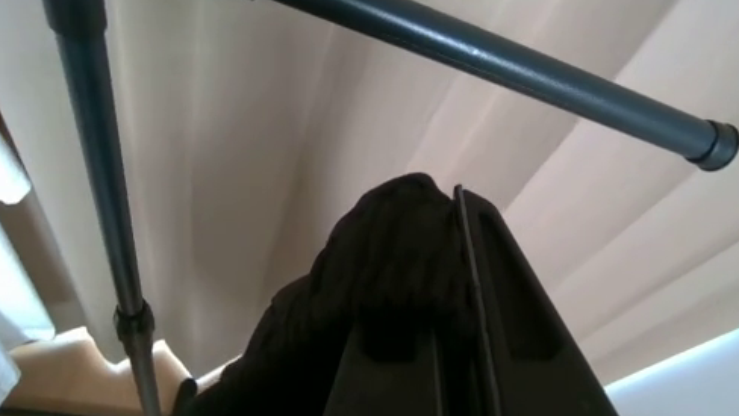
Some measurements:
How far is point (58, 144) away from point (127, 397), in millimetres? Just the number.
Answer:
685
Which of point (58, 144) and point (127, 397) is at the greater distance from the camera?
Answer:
point (127, 397)
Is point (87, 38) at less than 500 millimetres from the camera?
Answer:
Yes.
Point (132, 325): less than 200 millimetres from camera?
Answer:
No.
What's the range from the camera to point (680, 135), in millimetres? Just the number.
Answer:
200
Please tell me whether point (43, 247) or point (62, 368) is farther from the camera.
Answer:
point (62, 368)
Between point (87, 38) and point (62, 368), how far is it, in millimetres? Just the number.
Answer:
1082
